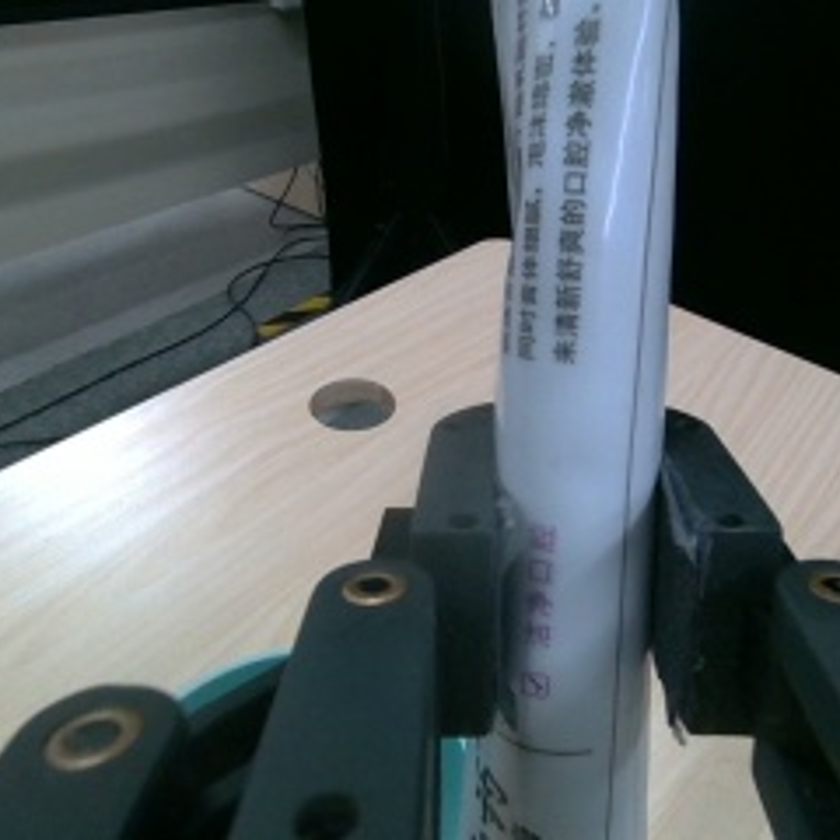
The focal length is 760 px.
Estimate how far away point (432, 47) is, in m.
1.26
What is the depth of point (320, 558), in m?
0.35
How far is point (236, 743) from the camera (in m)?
0.07
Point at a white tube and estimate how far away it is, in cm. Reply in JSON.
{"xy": [589, 50], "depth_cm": 7.9}
